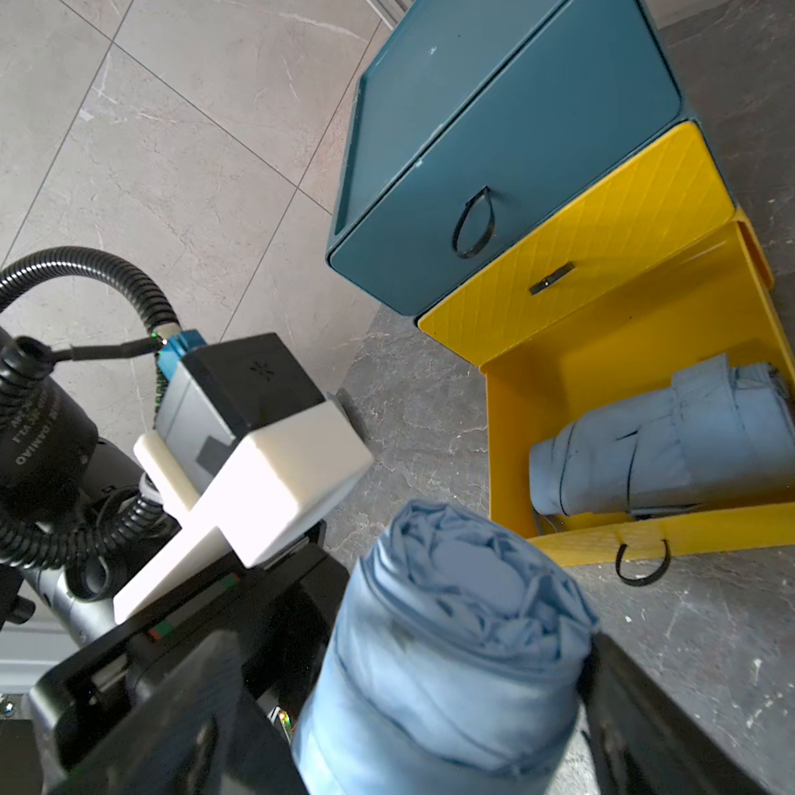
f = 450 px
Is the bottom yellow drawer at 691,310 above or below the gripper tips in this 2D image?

Above.

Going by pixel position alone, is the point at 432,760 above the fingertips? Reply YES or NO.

NO.

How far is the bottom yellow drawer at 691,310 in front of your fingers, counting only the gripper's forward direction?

~254 millimetres.

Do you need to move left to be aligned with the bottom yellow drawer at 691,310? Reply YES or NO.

NO.

